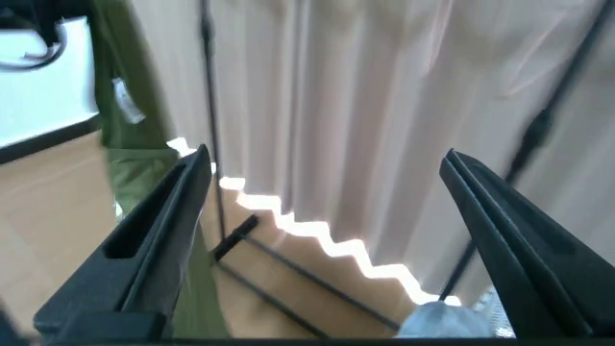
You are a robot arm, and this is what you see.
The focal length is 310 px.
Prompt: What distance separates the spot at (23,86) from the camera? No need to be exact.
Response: About 1.53 metres.

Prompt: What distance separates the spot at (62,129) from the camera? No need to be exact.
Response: About 1.70 metres.

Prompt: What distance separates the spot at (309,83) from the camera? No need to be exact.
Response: About 0.96 metres.

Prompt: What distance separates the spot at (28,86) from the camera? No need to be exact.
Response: About 1.54 metres.

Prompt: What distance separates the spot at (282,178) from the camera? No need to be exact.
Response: About 1.26 metres.

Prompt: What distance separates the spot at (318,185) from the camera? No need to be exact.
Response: About 1.18 metres.

